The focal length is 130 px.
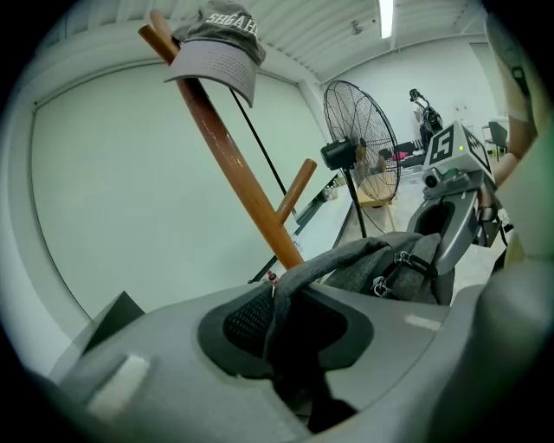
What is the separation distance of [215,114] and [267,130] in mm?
1340

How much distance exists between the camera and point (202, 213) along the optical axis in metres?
0.749

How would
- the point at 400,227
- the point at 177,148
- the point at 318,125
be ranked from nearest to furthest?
the point at 177,148 < the point at 400,227 < the point at 318,125

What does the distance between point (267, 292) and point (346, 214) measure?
6.454 feet

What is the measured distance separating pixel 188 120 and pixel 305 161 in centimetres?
108.6

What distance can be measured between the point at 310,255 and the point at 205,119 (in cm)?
119.9

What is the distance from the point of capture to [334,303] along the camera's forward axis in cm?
6.2

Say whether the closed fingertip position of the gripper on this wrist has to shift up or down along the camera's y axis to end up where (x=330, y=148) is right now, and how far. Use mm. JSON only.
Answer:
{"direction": "up", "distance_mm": 476}

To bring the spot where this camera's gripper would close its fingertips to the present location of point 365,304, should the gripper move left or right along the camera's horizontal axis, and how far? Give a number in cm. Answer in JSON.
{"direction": "right", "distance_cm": 3.8}

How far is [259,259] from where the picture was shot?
0.979 meters

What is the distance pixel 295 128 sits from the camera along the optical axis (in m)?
1.587

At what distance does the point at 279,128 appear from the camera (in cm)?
134.9

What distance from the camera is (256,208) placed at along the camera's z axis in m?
0.159

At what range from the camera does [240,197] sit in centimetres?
15.7

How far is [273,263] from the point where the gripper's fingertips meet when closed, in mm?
1072

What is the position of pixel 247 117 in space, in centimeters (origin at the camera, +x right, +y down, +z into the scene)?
(-30.5, -97.1, 105.2)

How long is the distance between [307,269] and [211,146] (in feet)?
0.557

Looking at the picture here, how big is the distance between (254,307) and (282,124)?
5.924 feet

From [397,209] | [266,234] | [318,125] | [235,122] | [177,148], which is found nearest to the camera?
[266,234]

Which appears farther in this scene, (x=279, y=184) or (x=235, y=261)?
(x=279, y=184)

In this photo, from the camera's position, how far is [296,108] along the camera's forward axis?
1.709 m

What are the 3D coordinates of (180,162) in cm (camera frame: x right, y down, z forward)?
(-62.3, -35.4, 67.3)

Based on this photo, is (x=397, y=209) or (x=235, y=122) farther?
(x=397, y=209)

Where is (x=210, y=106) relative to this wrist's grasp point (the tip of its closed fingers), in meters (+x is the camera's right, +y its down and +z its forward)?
(-0.095, -0.197, 0.016)

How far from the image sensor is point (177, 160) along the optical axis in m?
0.659

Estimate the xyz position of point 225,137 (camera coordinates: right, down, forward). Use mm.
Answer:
(-65, -99, 138)

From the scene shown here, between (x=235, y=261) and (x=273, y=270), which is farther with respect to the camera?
(x=273, y=270)
